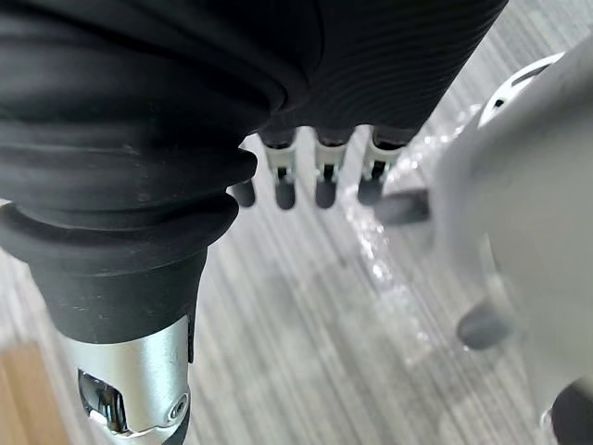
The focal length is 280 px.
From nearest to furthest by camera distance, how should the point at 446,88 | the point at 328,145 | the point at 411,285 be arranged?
the point at 446,88, the point at 328,145, the point at 411,285

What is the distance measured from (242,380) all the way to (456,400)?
446 mm

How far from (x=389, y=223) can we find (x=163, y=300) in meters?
0.56

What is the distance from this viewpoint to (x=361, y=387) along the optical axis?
1.923 feet

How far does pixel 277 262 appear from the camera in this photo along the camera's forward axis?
61.1 cm

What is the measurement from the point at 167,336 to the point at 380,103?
0.09 meters

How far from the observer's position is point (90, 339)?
0.06 m

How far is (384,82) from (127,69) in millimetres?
60

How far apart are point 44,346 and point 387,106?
105.3 cm

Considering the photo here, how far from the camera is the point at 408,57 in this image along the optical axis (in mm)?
65

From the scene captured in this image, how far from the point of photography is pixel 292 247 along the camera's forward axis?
60.4 centimetres

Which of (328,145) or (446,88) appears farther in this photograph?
(328,145)

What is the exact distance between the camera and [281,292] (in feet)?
2.00

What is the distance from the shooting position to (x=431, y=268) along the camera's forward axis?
0.56 m

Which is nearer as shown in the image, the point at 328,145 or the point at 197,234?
the point at 197,234

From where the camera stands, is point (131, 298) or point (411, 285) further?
point (411, 285)

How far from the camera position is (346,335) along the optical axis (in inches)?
23.13

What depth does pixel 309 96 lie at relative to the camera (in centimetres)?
7.6

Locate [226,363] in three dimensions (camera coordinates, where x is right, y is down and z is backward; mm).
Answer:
(-147, 293, -638)

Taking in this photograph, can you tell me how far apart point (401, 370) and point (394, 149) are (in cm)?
57.7

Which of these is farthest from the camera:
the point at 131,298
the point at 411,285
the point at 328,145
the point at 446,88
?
the point at 411,285

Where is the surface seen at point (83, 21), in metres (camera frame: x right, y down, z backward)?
(-0.026, -0.027, -0.034)

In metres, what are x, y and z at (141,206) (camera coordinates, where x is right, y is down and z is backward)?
(-0.027, -0.005, -0.051)
